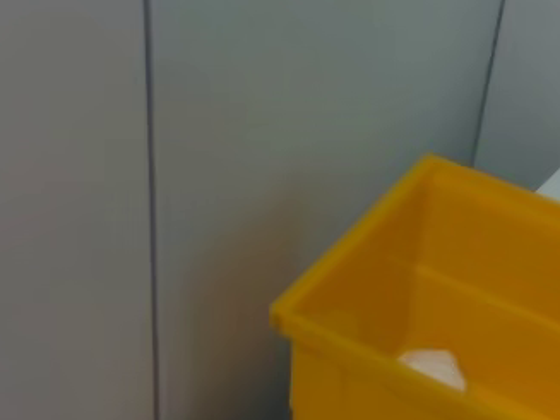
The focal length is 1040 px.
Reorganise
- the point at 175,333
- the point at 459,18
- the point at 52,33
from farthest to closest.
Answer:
the point at 459,18 → the point at 175,333 → the point at 52,33

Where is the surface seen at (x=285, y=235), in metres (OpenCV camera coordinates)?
(0.003, 0.013, 0.522)

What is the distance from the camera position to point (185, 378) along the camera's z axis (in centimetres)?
48.1

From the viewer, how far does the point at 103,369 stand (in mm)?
413

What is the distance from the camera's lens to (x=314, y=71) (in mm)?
486

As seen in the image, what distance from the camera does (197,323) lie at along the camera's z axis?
0.47 m

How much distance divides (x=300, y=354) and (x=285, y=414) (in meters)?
0.20

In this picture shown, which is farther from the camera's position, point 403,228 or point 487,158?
point 487,158

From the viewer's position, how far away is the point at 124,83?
355 millimetres

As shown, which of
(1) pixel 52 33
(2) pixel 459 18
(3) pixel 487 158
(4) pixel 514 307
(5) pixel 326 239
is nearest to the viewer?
(1) pixel 52 33

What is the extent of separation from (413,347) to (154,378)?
152mm

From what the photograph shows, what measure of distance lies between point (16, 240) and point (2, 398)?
0.06 meters

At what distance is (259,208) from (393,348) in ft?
0.35

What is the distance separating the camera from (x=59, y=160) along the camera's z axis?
33.9cm

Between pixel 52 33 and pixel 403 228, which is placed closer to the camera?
pixel 52 33

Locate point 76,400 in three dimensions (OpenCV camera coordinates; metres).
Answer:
(-0.078, 0.073, 0.404)

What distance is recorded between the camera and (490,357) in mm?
521

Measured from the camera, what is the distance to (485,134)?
789 millimetres

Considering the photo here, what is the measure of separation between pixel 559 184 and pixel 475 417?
1.178 feet

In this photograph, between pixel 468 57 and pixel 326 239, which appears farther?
pixel 468 57

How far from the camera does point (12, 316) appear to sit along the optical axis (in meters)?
0.35

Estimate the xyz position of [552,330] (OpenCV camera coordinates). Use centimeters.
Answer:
(12.7, 5.6, 49.6)

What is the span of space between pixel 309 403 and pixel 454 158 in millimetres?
360
